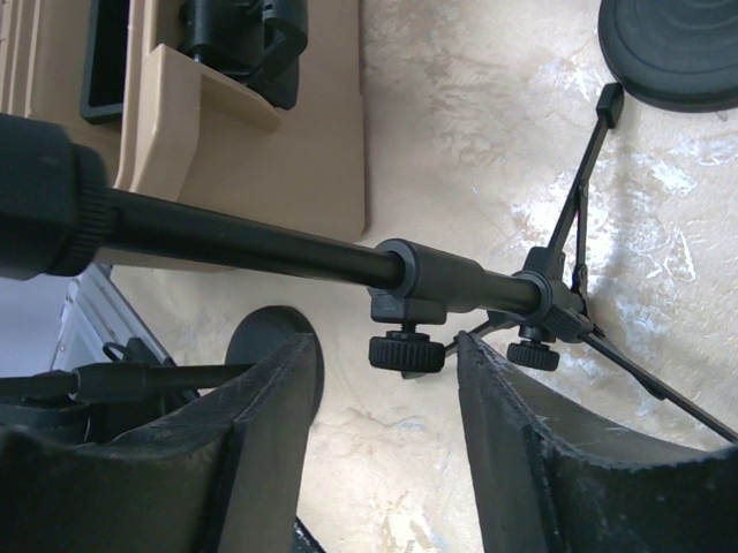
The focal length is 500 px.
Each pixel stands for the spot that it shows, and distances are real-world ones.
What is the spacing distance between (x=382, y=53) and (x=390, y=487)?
307 millimetres

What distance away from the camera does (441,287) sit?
148 mm

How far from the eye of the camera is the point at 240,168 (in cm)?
26.5

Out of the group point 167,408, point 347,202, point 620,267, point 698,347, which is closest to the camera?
point 698,347

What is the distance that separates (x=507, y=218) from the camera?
0.288 metres

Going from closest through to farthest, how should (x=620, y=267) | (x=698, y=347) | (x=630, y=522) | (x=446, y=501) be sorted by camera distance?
(x=630, y=522)
(x=698, y=347)
(x=620, y=267)
(x=446, y=501)

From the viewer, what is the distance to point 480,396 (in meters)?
0.114

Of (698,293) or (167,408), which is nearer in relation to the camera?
(698,293)

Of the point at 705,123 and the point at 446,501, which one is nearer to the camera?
the point at 705,123

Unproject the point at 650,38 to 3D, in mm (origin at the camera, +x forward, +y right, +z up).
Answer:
(235, 135, 114)

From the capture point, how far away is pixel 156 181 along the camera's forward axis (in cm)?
21.9

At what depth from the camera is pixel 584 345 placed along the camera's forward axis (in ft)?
0.822

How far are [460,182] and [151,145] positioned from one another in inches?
7.07

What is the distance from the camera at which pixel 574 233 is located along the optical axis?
26.0 centimetres

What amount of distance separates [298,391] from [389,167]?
0.830 feet

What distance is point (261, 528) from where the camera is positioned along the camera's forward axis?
0.314 ft

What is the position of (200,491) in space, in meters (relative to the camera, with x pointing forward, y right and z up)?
(0.069, -0.023, -0.030)

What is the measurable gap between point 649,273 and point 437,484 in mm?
170

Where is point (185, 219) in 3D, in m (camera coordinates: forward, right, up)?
(0.095, -0.034, 0.011)

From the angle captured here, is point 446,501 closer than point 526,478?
No

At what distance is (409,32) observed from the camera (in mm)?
357

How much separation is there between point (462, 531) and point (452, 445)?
0.048m

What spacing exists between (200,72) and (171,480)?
209mm
